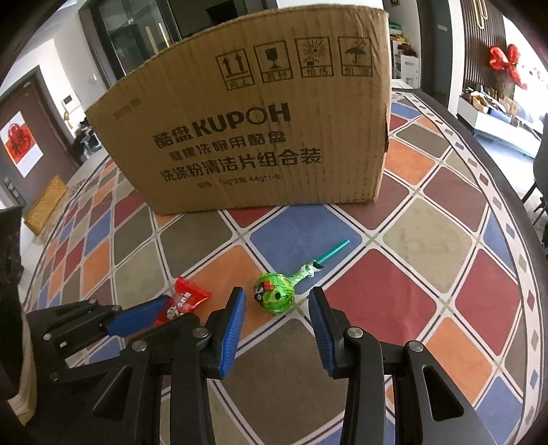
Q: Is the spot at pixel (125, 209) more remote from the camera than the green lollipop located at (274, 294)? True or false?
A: true
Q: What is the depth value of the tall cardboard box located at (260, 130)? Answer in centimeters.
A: about 12.0 centimeters
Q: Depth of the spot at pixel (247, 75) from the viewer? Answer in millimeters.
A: about 89 millimeters
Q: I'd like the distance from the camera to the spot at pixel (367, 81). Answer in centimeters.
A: about 8.2 centimeters
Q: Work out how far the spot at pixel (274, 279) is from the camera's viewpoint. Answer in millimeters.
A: about 120 millimeters
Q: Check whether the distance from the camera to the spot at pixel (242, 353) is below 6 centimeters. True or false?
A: false
